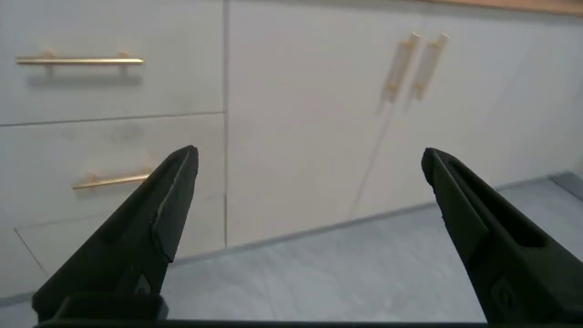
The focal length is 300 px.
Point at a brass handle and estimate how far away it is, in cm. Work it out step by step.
Location: (438, 45)
Opposite edges: (416, 94), (442, 33)
Size in the image = sqrt((442 - 416)^2 + (94 - 33)^2) = 66 px
Physical size: about 15.3 cm
Distance = focal length * physical size / size in the image = 300 * 15.3 / 66 = 69.5 cm
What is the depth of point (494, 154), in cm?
115.2
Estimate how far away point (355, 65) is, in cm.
65.1
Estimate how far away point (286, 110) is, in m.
0.68
